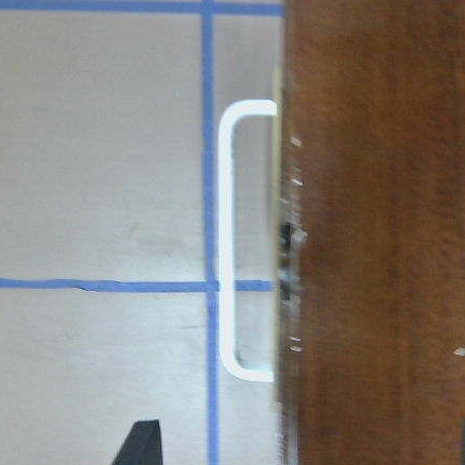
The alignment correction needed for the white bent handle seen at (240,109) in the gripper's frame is 4 centimetres left and 15 centimetres up.
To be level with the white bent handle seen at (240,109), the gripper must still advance 29 centimetres.
